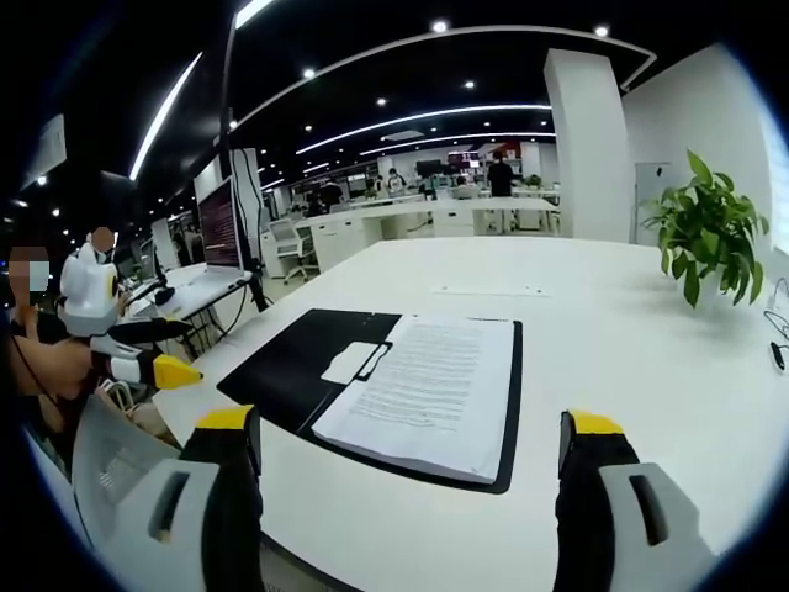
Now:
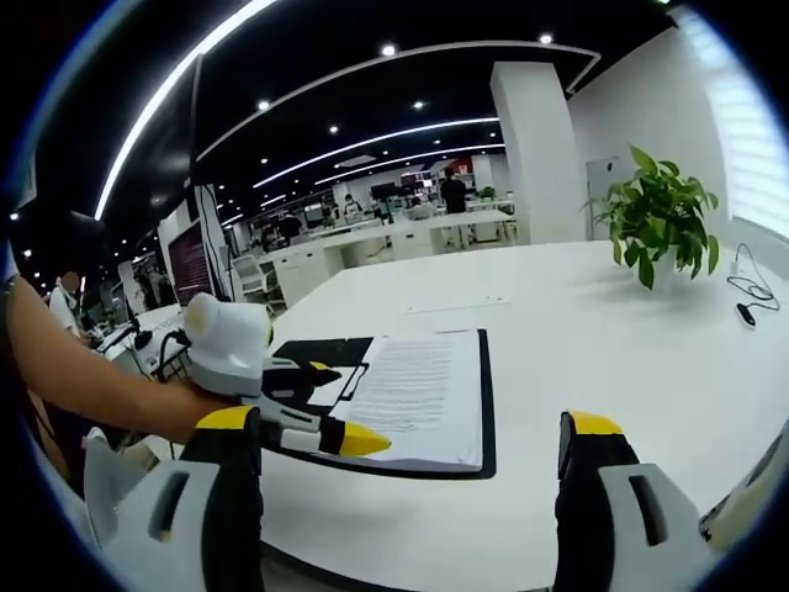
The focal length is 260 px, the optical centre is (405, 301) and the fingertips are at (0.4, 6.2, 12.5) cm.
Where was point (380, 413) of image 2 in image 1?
[396, 401]
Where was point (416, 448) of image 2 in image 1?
[428, 447]
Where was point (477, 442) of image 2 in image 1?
[495, 450]
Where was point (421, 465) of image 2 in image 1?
[432, 468]
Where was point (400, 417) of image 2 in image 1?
[416, 409]
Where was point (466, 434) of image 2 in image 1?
[485, 440]
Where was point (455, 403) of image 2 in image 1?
[478, 401]
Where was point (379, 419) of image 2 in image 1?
[393, 408]
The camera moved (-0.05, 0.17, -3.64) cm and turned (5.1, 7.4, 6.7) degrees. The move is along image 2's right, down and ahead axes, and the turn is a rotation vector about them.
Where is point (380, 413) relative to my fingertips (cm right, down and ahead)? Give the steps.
Match in image 1: (396, 401)
Lens distortion: too large to triangulate
Depth by eye ≈ 32.8 cm
Right of the camera ≈ -3.3 cm
Down from the camera ≈ 15.1 cm
Offset = (right, down, depth) - fingertips = (-3.3, 15.1, 32.8) - (0.4, 6.2, 12.5) = (-3.7, 8.9, 20.3) cm
If I closed now, would that point be between the fingertips? no
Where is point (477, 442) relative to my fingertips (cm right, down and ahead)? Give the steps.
Match in image 1: (495, 450)
Lens distortion: too large to triangulate
Depth by eye ≈ 25.2 cm
Right of the camera ≈ 8.1 cm
Down from the camera ≈ 15.6 cm
Offset = (right, down, depth) - fingertips = (8.1, 15.6, 25.2) - (0.4, 6.2, 12.5) = (7.7, 9.4, 12.7) cm
If I closed now, would that point be between the fingertips? no
